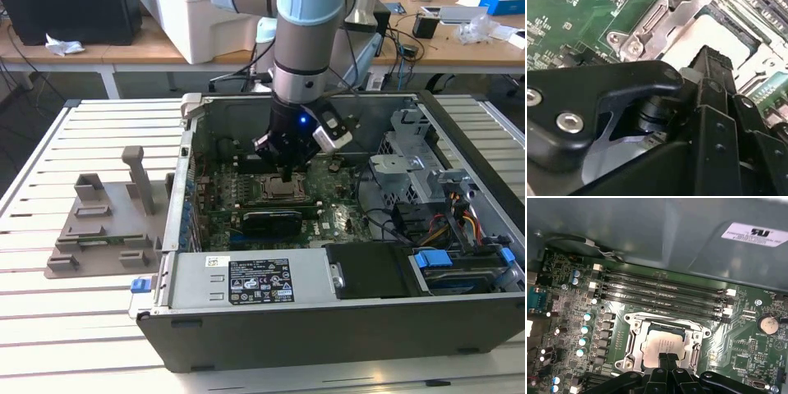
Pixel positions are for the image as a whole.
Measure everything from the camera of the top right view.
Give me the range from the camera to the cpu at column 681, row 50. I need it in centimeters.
Measured from the camera, the cpu at column 681, row 50 is 17.6cm away.
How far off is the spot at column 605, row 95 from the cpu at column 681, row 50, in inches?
As the crow flies, the cpu at column 681, row 50 to the spot at column 605, row 95 is 3.7in.
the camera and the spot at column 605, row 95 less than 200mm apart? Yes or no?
yes
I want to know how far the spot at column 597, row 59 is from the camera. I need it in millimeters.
The estimated depth of the spot at column 597, row 59 from the camera is 189mm.
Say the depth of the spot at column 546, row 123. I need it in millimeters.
The spot at column 546, row 123 has a depth from the camera of 74mm.
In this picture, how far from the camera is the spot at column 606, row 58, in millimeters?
Measured from the camera, the spot at column 606, row 58 is 193mm away.
